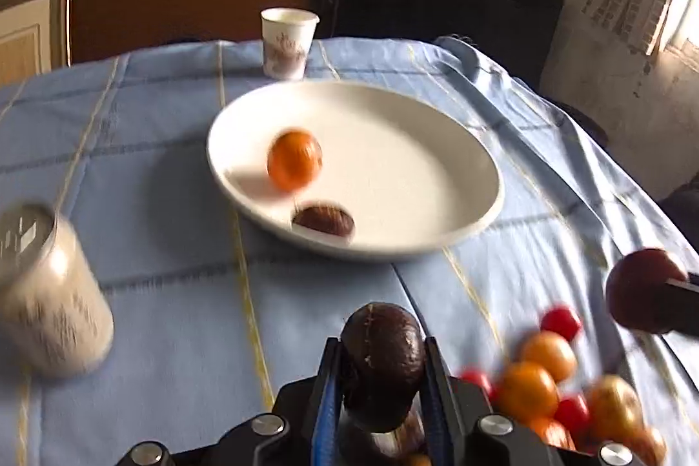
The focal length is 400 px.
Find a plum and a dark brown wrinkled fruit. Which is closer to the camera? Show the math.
Plum: pixel (643, 289), depth ≈ 13.1 cm
Dark brown wrinkled fruit: pixel (383, 353), depth ≈ 10.5 cm
Compare the depths: 10.5 < 13.1
Closer: dark brown wrinkled fruit
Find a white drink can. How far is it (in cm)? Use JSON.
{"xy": [42, 289], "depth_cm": 13.0}
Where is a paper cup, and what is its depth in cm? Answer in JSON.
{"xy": [287, 40], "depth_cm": 42.1}
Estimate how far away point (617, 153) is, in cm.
138.8
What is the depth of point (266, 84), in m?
0.45
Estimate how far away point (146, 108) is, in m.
0.37
